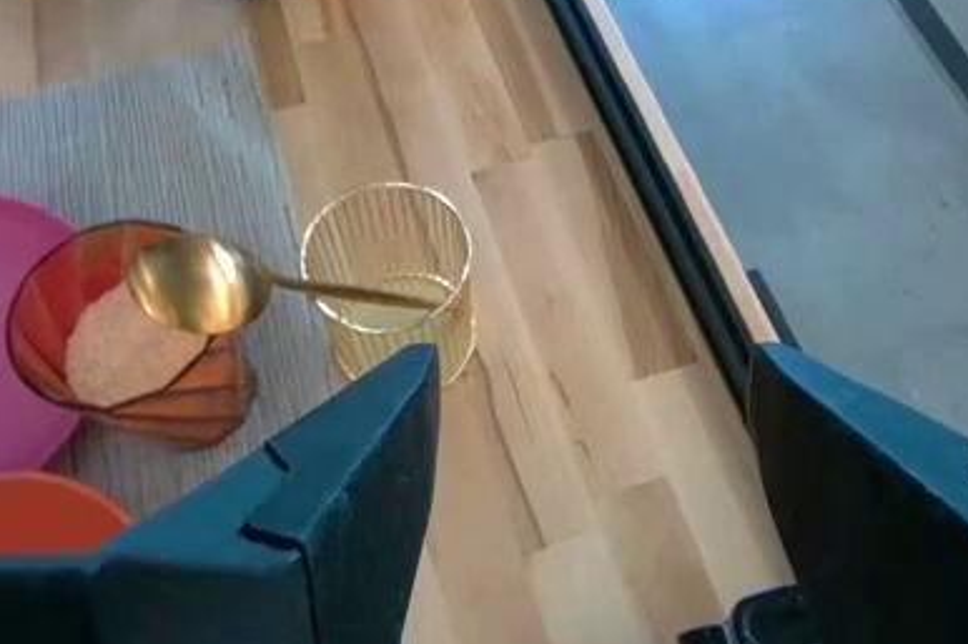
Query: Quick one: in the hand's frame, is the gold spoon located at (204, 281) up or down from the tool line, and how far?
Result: Shift 0.064 meters down.
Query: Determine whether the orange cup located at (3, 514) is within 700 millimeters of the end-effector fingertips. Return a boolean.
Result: True
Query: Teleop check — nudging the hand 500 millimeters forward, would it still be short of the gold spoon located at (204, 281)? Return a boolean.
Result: False
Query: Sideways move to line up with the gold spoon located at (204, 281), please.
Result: Probably 0.139 meters to the left.
